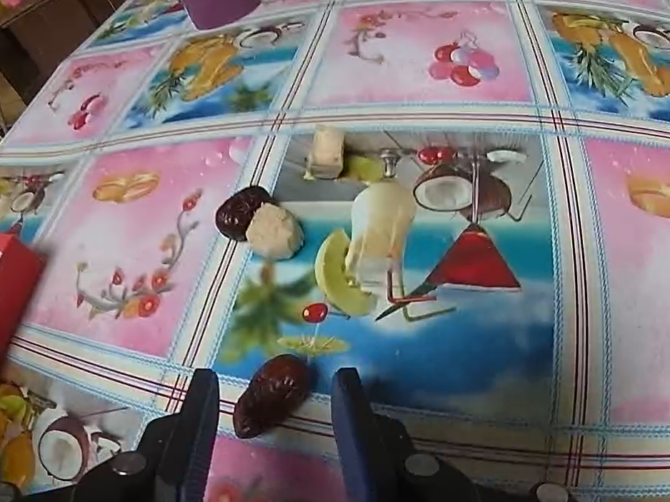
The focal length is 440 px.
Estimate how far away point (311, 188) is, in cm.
19.7
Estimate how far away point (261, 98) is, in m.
0.250
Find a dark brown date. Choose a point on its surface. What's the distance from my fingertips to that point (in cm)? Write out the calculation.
Where the fingertips would meet: at (275, 393), depth ≈ 12.9 cm
Dark brown date: at (278, 386), depth ≈ 13.8 cm
Ahead = object depth - fingertip depth = 13.8 - 12.9 = 0.9 cm
Right of the fingertips ≈ 0.1 cm
Down from the fingertips ≈ 0.0 cm
Straight-line distance = sqrt(ahead^2 + right^2 + down^2) = sqrt(0.9^2 + 0.1^2 + 0.0^2) = 0.9 cm
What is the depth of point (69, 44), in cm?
130.8
